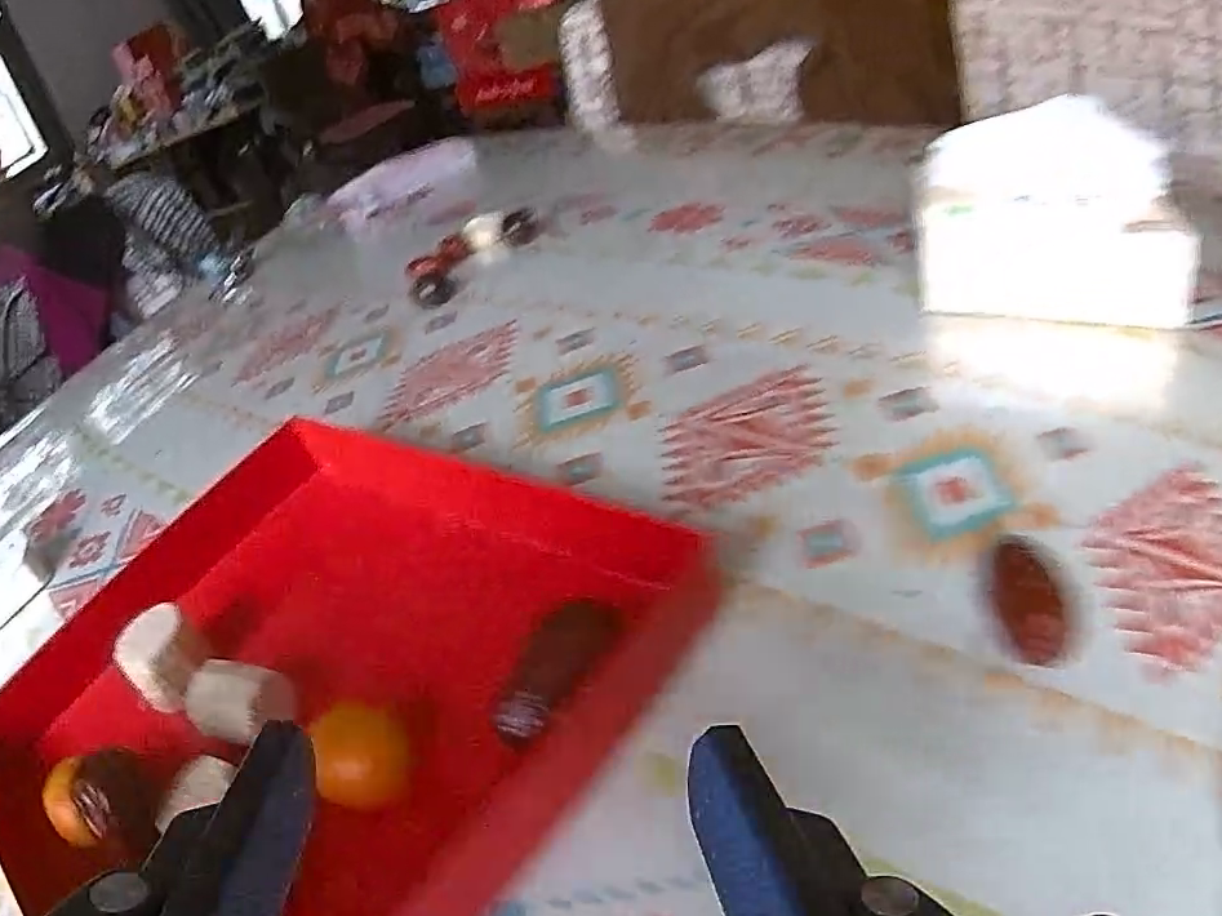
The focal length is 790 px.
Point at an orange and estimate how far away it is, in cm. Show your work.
Location: (363, 750)
Opposite edges: (354, 703), (369, 809)
Apparent size = √((369 - 354)² + (809 - 703)²) = 107 px
Physical size ≈ 3.3 cm
Distance = focal length × physical size / apparent size = 790 × 3.3 / 107 = 24.4 cm
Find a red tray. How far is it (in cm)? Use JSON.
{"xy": [377, 569], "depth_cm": 32.3}
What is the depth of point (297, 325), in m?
0.575
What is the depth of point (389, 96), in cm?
328.1
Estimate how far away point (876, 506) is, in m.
0.263
